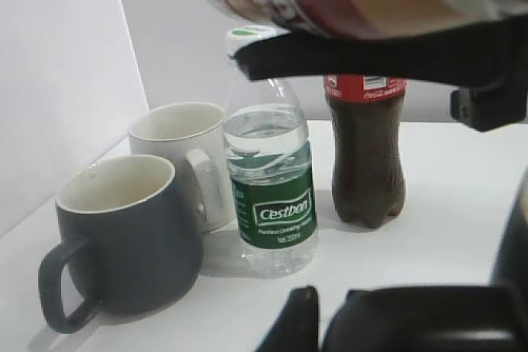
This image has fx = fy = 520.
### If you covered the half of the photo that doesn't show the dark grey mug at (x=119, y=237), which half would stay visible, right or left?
left

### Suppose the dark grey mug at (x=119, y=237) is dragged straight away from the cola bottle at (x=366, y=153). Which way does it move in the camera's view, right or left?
left

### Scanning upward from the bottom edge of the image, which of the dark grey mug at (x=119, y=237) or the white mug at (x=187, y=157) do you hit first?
the dark grey mug

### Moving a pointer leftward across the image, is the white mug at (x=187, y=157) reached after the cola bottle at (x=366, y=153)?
yes

